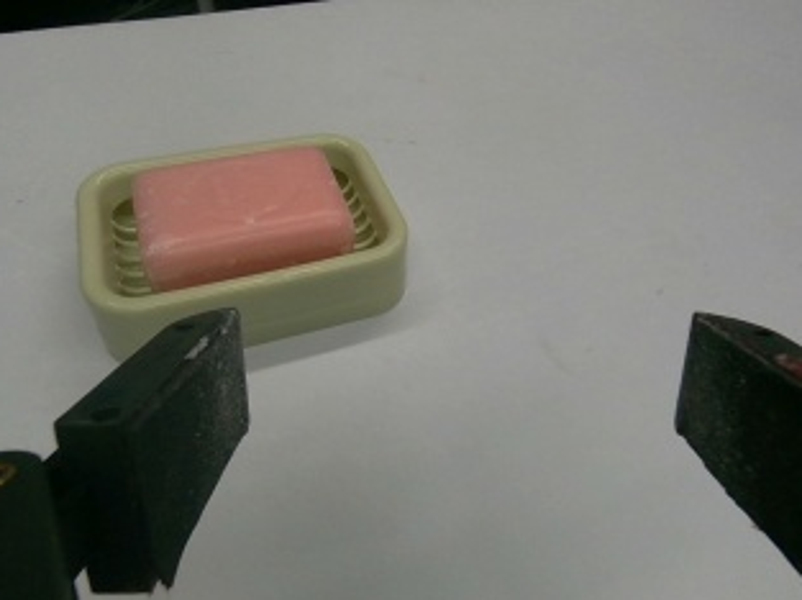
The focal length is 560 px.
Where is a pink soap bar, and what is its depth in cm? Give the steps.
Pixel: (242, 214)
Edge pixels: (138, 233), (340, 199)
Size in the image = sqrt((340 - 138)^2 + (233 - 199)^2) = 205 px
Real size ≈ 7.3 cm
Depth = focal length * real size / size in the image = 560 * 7.3 / 205 = 19.9 cm
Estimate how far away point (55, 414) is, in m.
0.20
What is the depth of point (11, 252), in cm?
23.8
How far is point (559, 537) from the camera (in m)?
0.19
